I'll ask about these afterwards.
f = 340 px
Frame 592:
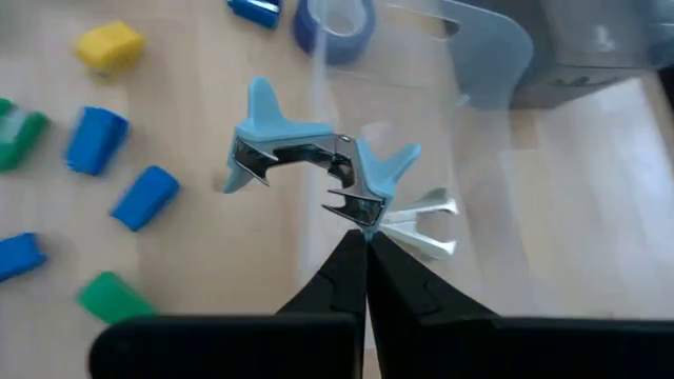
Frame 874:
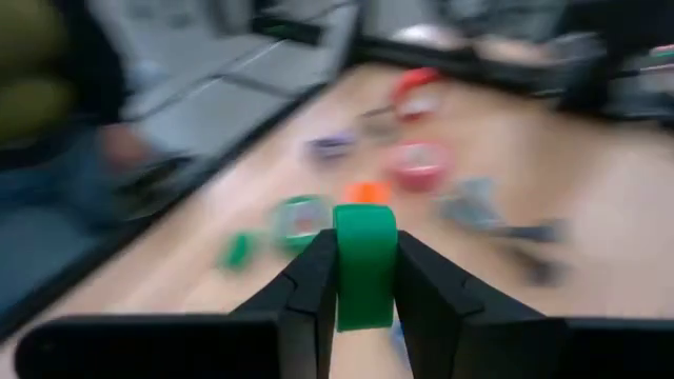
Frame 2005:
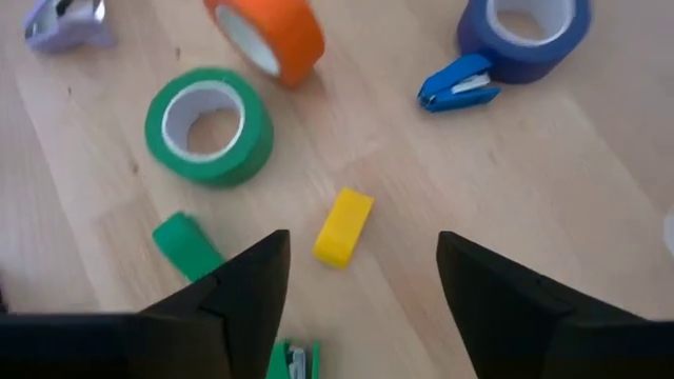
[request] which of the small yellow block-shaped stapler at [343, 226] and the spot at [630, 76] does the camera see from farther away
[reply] the spot at [630, 76]
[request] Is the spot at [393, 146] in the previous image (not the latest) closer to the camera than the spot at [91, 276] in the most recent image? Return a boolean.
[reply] false
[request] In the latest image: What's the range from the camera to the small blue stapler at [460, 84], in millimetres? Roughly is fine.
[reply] 180 mm
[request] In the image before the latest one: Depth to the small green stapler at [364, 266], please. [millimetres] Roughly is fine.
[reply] 93 mm
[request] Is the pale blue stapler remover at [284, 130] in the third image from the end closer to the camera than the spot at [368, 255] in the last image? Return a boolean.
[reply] true
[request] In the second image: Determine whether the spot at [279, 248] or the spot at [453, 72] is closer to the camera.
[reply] the spot at [279, 248]
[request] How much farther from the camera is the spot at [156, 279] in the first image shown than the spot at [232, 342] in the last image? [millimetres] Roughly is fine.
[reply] 142 mm
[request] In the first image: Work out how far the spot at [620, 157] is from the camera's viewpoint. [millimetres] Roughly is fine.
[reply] 336 mm
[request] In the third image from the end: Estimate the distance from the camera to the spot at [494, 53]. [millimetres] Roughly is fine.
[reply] 243 mm
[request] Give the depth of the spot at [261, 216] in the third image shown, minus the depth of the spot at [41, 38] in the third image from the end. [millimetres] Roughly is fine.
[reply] -29 mm
